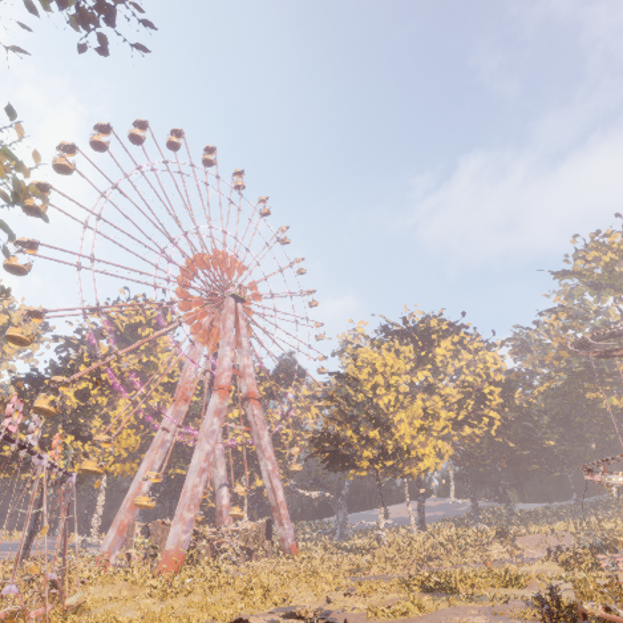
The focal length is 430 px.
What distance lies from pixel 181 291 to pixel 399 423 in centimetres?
2663

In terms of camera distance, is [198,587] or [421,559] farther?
[421,559]

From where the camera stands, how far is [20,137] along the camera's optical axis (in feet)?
62.6

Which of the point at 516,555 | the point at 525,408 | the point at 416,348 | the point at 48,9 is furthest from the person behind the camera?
the point at 525,408

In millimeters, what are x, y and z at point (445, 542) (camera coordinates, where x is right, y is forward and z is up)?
(13624, 42680, -23418)

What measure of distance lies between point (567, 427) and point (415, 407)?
1495 inches

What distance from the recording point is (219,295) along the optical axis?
49.3m

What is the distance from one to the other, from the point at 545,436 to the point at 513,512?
1833 centimetres

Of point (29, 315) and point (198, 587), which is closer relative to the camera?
point (198, 587)

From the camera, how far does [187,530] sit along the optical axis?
32420mm

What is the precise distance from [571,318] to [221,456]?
59812mm

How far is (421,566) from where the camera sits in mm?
36836

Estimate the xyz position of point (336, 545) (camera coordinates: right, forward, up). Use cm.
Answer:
(300, 4912, -2708)

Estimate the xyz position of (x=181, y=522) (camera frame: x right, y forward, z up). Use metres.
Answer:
(-9.82, 32.56, -16.08)

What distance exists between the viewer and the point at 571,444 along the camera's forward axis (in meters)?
63.7

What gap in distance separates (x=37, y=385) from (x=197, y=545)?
2159 centimetres

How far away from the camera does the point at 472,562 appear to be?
124 feet

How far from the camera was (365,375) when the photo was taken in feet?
138

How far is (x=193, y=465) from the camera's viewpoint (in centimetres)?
3611

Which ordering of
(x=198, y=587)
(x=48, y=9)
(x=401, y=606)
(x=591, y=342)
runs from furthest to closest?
(x=591, y=342)
(x=198, y=587)
(x=401, y=606)
(x=48, y=9)

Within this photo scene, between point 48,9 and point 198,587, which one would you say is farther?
point 198,587

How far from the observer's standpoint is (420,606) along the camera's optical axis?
52.0 feet

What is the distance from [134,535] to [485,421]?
4149 centimetres
